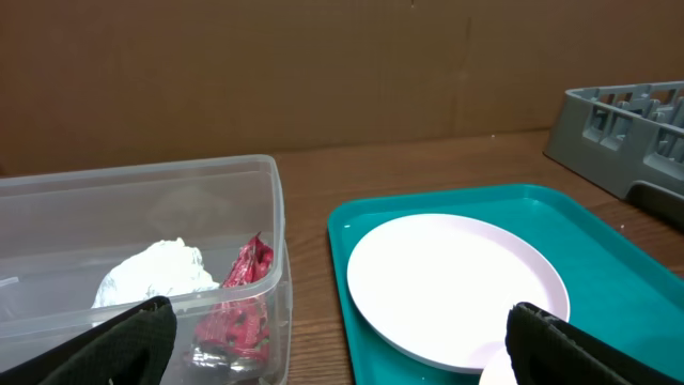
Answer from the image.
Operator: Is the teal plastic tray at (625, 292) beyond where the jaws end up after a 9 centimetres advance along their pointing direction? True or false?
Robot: true
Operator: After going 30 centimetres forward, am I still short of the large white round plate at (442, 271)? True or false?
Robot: false
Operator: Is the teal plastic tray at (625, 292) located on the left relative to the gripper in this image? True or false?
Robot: false
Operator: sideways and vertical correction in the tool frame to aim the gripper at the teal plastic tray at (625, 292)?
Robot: right: 25.7 centimetres, then down: 14.5 centimetres
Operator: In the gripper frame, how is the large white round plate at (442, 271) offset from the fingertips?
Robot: right: 9.7 centimetres, then down: 14.3 centimetres, then forward: 19.9 centimetres
